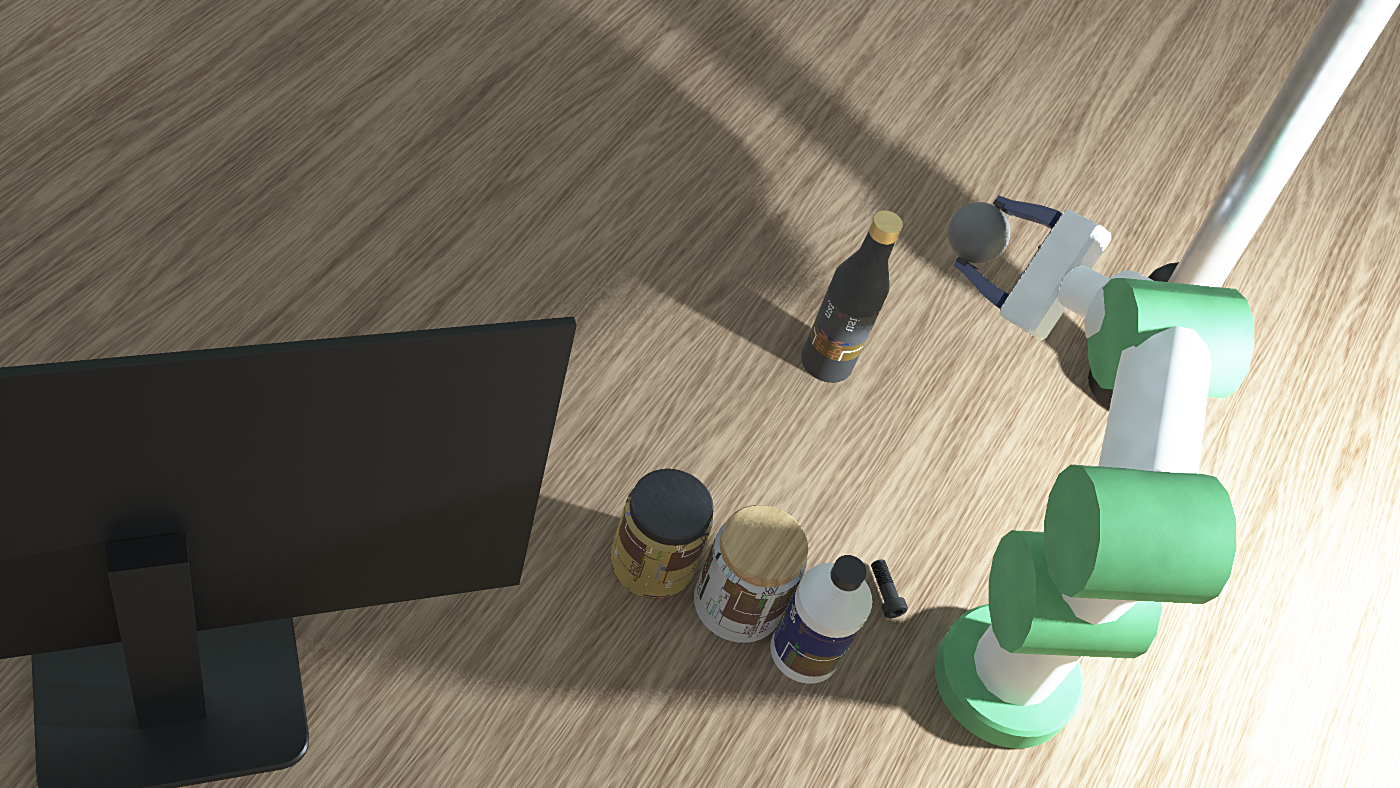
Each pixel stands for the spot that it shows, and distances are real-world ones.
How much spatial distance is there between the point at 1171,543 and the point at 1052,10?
3.861ft

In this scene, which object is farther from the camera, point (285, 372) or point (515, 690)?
point (515, 690)

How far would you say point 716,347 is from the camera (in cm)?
171.4

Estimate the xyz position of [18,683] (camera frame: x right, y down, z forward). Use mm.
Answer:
(-585, 249, 1339)

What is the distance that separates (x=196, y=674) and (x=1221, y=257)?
1.054 meters

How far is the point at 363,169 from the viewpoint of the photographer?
69.43 inches

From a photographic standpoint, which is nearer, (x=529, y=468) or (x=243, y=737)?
(x=529, y=468)

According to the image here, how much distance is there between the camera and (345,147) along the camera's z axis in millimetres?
1778

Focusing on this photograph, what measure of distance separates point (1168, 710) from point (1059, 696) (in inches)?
5.38

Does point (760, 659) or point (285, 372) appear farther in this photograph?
point (760, 659)

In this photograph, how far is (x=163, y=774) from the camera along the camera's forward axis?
1308mm

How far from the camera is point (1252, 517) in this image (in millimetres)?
1725

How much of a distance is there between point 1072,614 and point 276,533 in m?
0.666

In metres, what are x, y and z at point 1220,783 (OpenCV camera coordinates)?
(0.507, 0.379, 1.518)

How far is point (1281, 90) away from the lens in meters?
1.438

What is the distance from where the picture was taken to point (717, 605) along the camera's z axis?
1463 millimetres

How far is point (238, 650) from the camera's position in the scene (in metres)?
1.386
